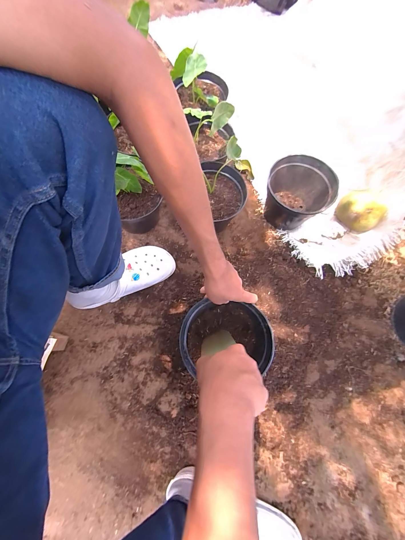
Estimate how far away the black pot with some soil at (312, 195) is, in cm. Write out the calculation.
Edge pixels: (294, 154), (294, 229)
Actual span ≈ 21.5 cm
Span in pixels = 229 - 154 = 75 px
Focal length ≈ 230 px
Depth = focal length · actual span / span in pixels = 230 · 21.5 / 75 = 65.9 cm
